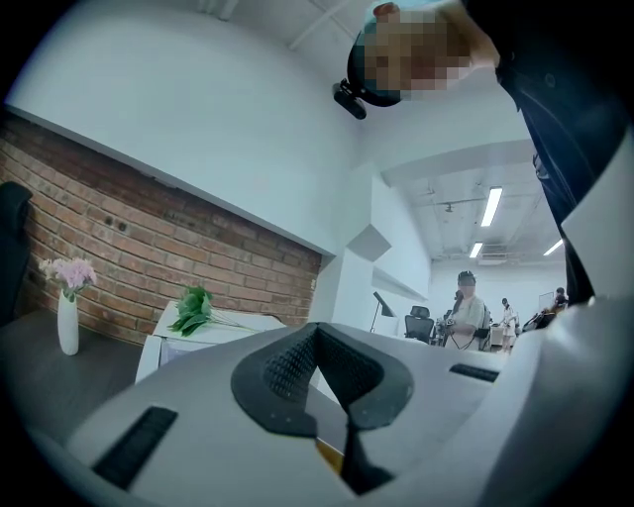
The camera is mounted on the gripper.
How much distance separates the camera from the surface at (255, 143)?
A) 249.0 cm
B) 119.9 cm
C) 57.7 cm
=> C)
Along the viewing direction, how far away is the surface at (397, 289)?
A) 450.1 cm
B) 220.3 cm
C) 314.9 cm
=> B)
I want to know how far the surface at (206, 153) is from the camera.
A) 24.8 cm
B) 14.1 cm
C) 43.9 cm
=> C)
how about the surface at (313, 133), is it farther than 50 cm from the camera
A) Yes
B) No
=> A)
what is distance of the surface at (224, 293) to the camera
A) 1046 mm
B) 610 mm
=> B)
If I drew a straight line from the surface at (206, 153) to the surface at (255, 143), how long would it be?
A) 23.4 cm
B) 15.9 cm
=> A)
